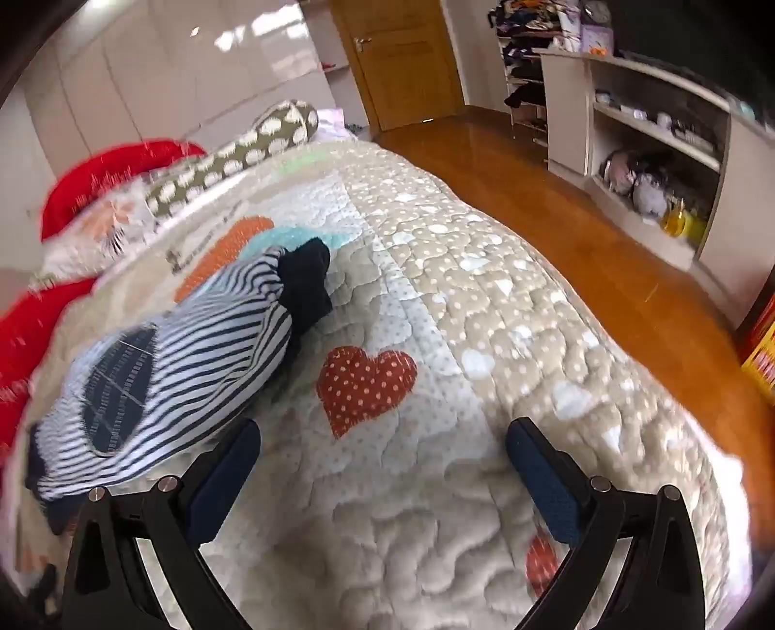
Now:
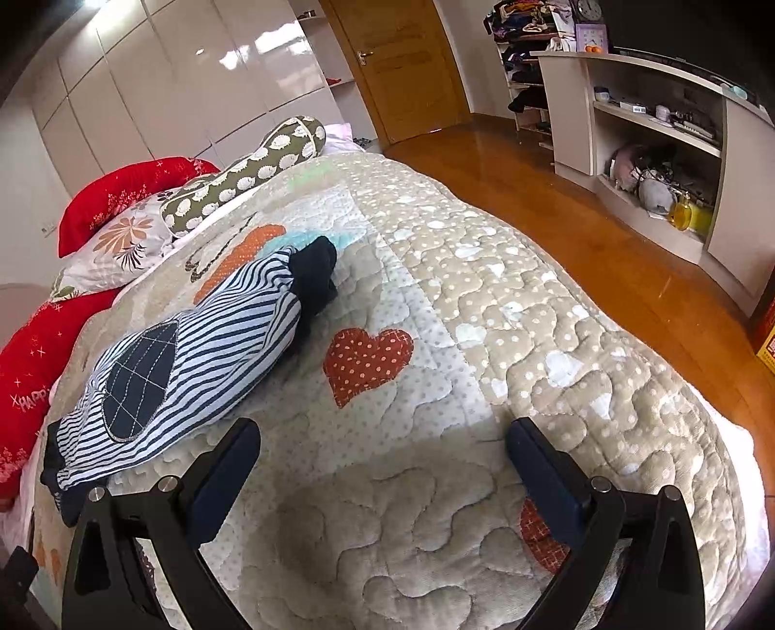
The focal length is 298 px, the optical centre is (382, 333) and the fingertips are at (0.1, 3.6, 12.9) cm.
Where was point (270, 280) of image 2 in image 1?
[256, 286]
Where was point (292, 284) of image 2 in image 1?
[282, 293]
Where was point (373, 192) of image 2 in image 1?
[369, 187]
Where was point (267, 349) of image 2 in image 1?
[255, 370]
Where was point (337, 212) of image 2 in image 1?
[330, 208]
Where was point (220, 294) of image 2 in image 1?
[203, 297]
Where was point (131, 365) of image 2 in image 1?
[109, 373]
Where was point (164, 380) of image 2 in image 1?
[143, 396]
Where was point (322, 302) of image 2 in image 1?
[315, 316]
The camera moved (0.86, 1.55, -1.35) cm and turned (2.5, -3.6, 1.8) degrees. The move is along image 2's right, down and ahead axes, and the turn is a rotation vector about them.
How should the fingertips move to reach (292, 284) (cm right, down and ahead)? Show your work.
Match in image 1: (282, 293)
Lens distortion: small
Without the rotation = (282, 293) rotated by (-2.5, 3.6, -1.8) degrees = (302, 310)
Parallax in y = 310 − 284 = 26 px
Pixels from centre = 310 − 333 = -23 px
Depth = (focal length × move down − pixels from centre × move ahead) ÷ parallax = (298 × 1.55 − (-23) × (-1.35)) ÷ 26 = (461.9 − 31.05) ÷ 26 = 430.85 ÷ 26 = 16.6 cm
Right of the camera ≈ -5.2 cm
Down from the camera ≈ -2.9 cm
Offset = (right, down, depth) − fingertips = (-5.2, -2.9, 16.6) − (0.1, 3.6, 12.9) = (-5.3, -6.5, 3.7) cm
Would closing now pinch that exact spot? no
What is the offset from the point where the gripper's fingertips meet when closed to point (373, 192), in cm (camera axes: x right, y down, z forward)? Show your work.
Match in image 1: (369, 187)
Lens distortion: too large to triangulate
Depth ≈ 26.0 cm
Right of the camera ≈ -0.9 cm
Down from the camera ≈ -13.4 cm
Offset = (right, down, depth) − fingertips = (-0.9, -13.4, 26.0) − (0.1, 3.6, 12.9) = (-1.0, -17.0, 13.1) cm
Would closing now pinch that exact spot? no
